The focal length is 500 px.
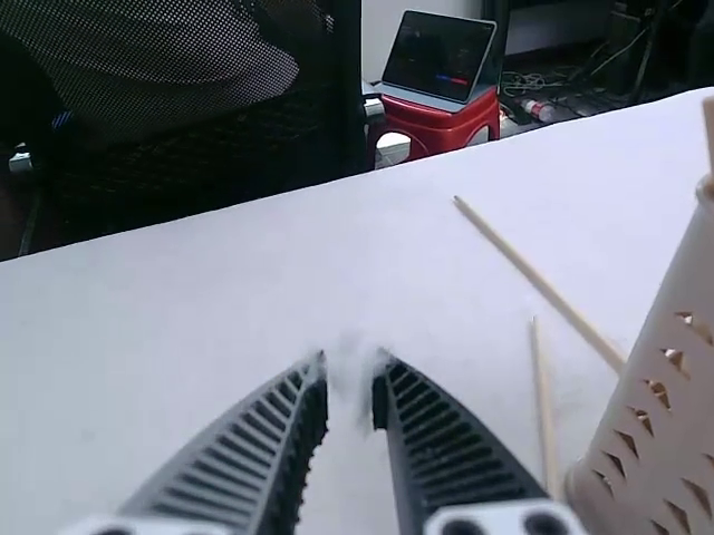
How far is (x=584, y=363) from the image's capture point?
281 millimetres

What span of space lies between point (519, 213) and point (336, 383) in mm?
202

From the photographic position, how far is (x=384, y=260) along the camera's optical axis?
1.172 ft

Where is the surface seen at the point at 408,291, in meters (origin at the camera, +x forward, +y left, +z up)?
(0.333, -0.034, -0.015)

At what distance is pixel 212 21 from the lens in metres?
0.50

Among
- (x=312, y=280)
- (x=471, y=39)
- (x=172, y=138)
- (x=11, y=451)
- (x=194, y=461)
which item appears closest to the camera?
(x=194, y=461)

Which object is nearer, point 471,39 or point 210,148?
point 210,148

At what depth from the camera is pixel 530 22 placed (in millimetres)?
2423

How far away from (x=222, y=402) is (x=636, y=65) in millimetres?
2575

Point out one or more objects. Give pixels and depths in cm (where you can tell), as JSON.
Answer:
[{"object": "basket wall", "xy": [658, 447], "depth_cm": 15.8}, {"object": "red stool", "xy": [441, 117], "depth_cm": 122.5}, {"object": "dark mesh chair", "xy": [169, 100]}]

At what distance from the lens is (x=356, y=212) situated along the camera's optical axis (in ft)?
1.31

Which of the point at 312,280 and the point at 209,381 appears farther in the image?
the point at 312,280

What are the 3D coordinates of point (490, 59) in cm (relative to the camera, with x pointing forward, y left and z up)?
(127.9, -33.4, 53.0)

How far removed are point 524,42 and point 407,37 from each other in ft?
4.63

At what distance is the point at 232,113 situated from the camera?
0.58 meters

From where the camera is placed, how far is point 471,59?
4.105 ft

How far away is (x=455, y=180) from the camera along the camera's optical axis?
1.390 ft

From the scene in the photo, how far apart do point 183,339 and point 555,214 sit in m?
0.28
